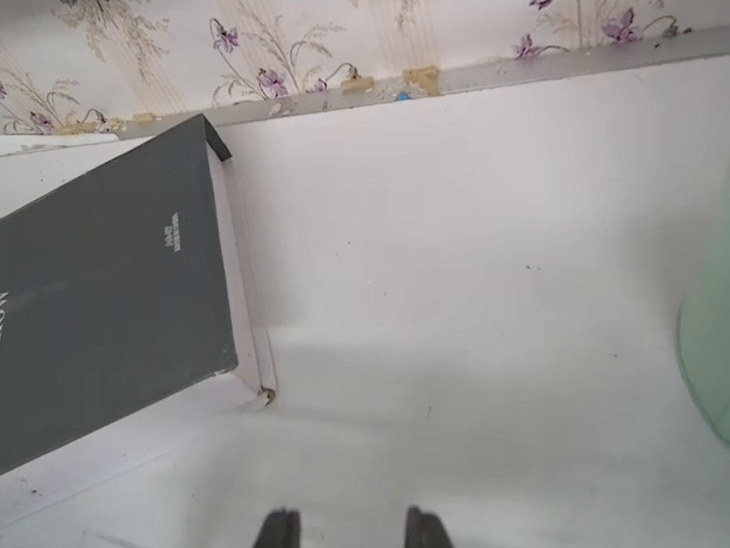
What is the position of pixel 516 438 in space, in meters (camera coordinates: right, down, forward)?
(0.061, 0.061, 0.227)

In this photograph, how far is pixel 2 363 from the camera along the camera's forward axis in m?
0.27

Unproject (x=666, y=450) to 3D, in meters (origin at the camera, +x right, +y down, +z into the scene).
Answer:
(0.111, 0.060, 0.210)

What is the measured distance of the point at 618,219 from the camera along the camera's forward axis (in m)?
0.26

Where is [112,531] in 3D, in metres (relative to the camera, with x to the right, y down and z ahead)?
(-0.120, 0.112, 0.259)

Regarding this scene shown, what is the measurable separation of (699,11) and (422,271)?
0.22 m

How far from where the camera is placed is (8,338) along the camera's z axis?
28.2 cm

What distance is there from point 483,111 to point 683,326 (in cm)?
15.5

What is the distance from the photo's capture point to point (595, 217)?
0.26 metres

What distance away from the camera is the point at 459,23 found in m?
0.34

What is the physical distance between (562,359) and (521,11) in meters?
0.21

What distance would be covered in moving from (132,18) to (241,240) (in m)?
0.19

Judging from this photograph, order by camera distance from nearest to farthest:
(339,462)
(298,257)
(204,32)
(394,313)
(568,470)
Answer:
1. (568,470)
2. (339,462)
3. (394,313)
4. (298,257)
5. (204,32)

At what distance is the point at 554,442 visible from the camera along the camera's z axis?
0.730ft

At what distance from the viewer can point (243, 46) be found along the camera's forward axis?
38.1cm

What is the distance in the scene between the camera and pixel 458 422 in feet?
0.78

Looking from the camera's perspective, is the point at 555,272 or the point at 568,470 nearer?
the point at 568,470

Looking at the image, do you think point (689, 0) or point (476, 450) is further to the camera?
point (689, 0)

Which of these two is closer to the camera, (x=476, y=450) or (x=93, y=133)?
(x=476, y=450)

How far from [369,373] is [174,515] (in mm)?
108

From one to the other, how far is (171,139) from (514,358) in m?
0.23

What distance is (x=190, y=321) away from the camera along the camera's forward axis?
25.0 centimetres

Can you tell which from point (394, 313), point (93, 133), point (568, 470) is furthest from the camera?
point (93, 133)
